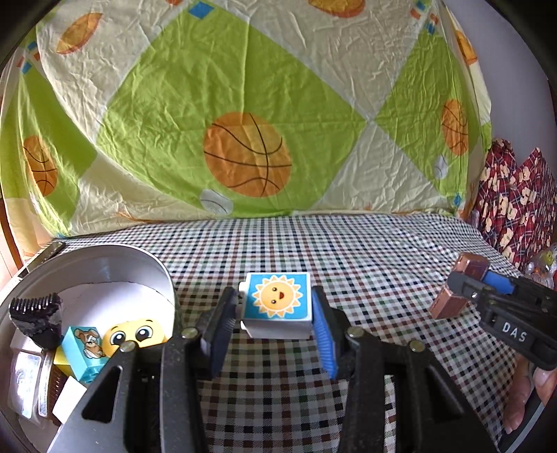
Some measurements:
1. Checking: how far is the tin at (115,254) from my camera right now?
8.0 inches
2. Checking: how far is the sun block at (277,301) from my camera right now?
4.4 inches
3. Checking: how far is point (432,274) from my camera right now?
10.1 inches
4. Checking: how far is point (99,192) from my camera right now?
13.1 inches
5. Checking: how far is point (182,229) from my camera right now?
15.2 inches
